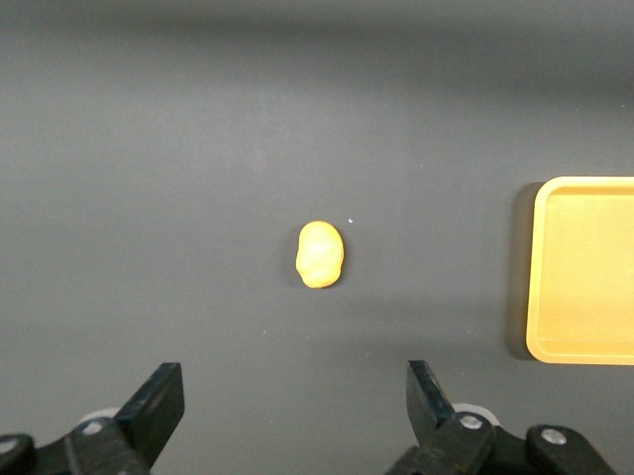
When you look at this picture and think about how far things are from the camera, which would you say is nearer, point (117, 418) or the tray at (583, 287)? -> point (117, 418)
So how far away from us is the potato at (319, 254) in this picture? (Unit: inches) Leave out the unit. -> 20.5
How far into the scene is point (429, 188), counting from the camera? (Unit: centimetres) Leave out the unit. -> 55.4
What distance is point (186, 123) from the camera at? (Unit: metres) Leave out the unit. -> 0.563
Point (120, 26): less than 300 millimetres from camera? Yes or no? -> no
